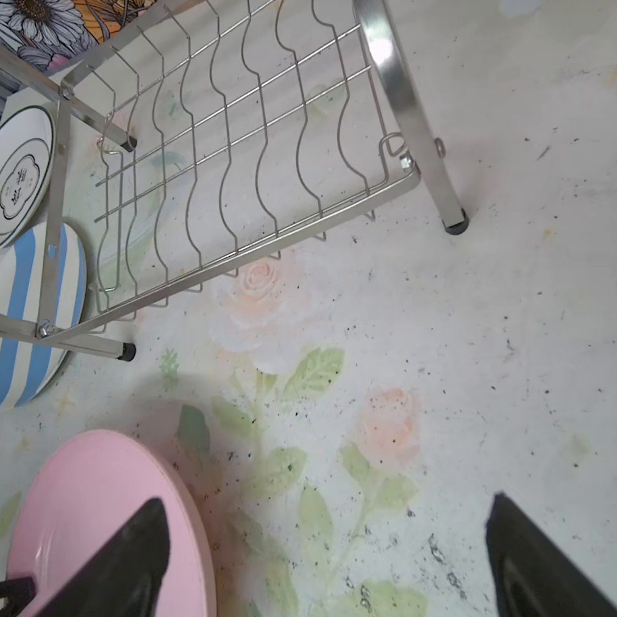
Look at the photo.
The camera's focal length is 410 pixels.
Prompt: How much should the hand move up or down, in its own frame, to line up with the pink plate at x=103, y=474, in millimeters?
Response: down 163 mm

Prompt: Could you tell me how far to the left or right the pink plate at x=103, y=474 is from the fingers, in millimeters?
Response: left 165 mm

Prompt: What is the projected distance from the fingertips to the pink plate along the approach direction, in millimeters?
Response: around 145 mm

